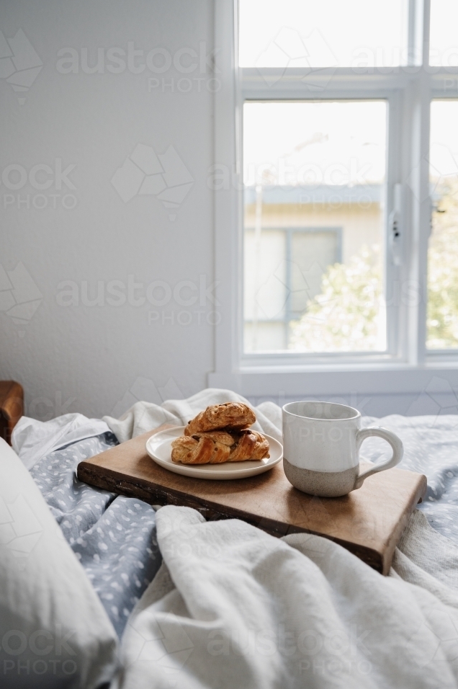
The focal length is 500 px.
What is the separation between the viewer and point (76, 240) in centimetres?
210

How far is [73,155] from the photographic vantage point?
2.07 metres

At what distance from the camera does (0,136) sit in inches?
80.8

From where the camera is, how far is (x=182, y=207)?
2.11 m

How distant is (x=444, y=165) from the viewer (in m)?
2.23

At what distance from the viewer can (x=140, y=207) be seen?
6.89ft

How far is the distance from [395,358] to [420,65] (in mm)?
1260

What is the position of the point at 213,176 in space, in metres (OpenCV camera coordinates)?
(-0.06, -0.70, 2.11)

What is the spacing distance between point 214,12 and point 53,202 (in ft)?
3.31

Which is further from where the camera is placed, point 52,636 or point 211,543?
point 211,543

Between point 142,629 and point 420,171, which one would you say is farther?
point 420,171

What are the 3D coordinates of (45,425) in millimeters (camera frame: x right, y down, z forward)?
(-446, 196, 1215)

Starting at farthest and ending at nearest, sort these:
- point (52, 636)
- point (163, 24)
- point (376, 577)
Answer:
point (163, 24) → point (376, 577) → point (52, 636)

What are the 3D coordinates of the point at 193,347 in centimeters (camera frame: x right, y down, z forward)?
(-15, 1, 218)

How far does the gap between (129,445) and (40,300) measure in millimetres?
1379

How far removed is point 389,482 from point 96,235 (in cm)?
168

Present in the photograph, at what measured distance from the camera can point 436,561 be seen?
2.17ft

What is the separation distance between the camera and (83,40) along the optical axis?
6.71 ft

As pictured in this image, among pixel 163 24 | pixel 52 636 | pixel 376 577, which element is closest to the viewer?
pixel 52 636

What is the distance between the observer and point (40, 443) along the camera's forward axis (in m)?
1.11

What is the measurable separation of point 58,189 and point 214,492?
1.73 m

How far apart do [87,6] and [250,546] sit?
7.32 ft

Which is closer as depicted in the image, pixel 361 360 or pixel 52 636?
pixel 52 636
